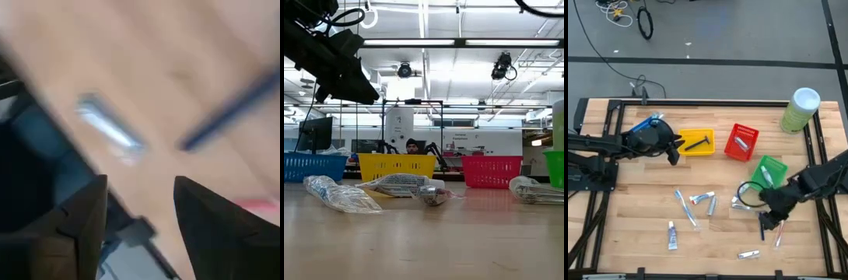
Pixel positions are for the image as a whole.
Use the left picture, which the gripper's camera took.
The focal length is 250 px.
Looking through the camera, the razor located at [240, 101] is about 6.5in away.
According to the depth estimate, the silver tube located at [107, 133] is 9.6in from the camera.
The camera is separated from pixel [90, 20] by 8.2in.
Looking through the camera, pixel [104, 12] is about 7.8in away.
